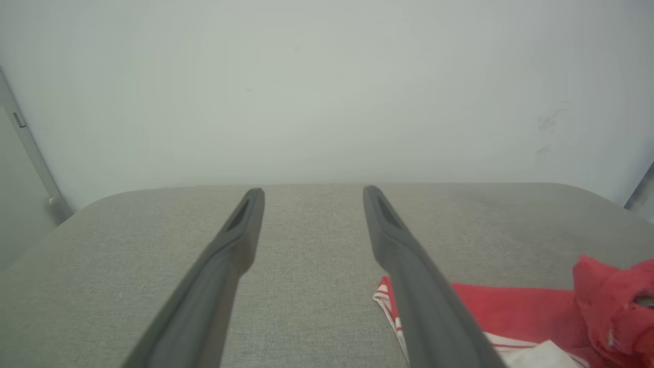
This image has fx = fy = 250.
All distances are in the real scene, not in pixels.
Operator: How much is the distance from point (274, 139) to point (307, 107)? No need to be exact.
Robot: Approximately 0.12 m.
Operator: Camera-wise, point (173, 191) or point (307, 107), which is closer?
Robot: Point (173, 191).
Operator: What's the distance from my viewpoint to point (274, 139)? No need to be exact.
Robot: Approximately 0.66 m.
Operator: Has point (404, 71) got more than 1 m of space between it and the camera? Answer yes or no.
Robot: No.
Operator: Can you tell how far point (94, 131) is from the camera? No need to be exact.
Robot: Approximately 0.61 m.
Operator: Can you estimate how far point (254, 202) is from point (404, 71)? No need to be exact.
Robot: Approximately 0.62 m.
Operator: which is deeper point (490, 99) or point (254, 202)
Robot: Point (490, 99).
